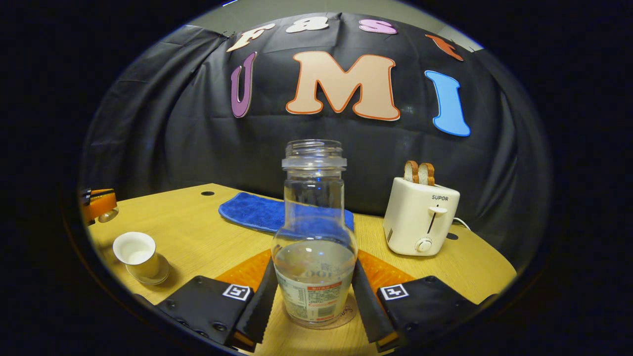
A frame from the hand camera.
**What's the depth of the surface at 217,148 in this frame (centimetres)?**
64.7 centimetres

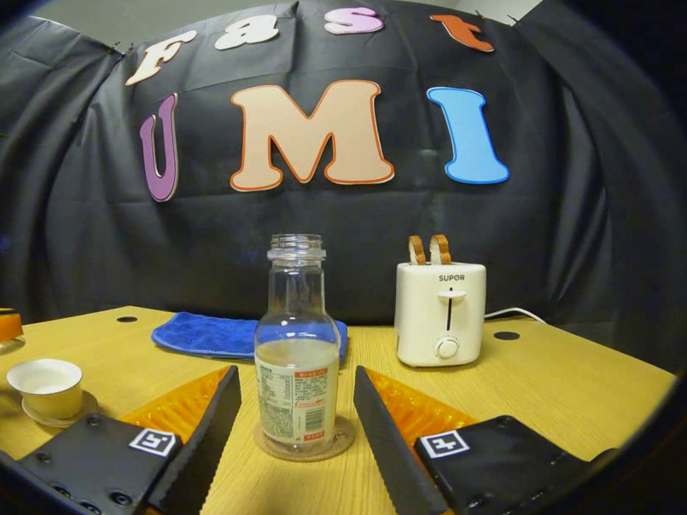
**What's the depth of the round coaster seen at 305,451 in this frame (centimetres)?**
17.5 centimetres

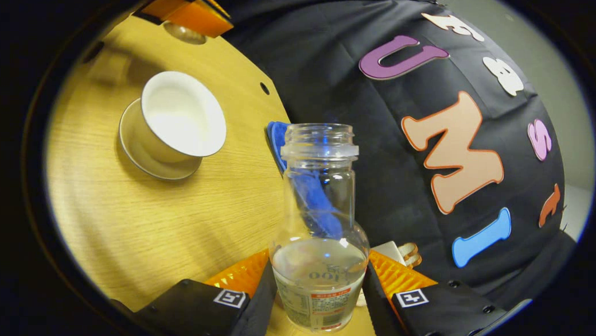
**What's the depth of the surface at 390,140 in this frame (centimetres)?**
52.5 centimetres

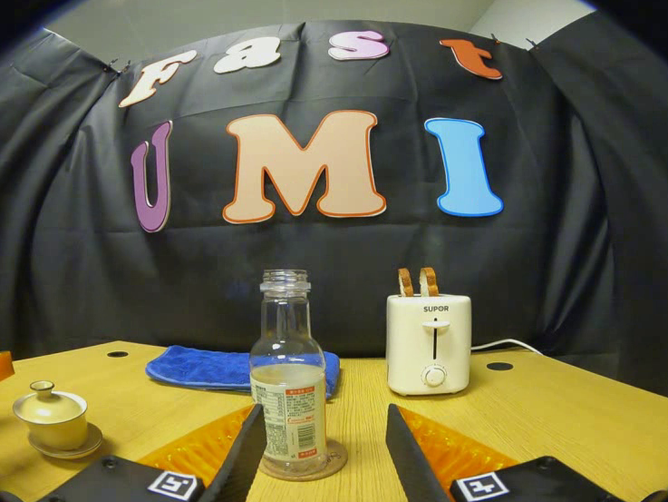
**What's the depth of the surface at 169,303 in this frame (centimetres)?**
67.5 centimetres

